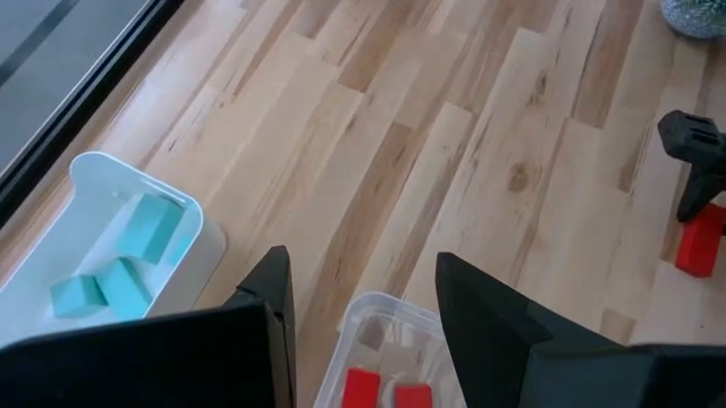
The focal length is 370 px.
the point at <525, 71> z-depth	43.4 cm
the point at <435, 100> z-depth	42.2 cm
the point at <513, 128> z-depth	41.1 cm
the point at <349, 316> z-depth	34.8 cm
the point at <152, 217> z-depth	35.3 cm
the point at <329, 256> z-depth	36.6 cm
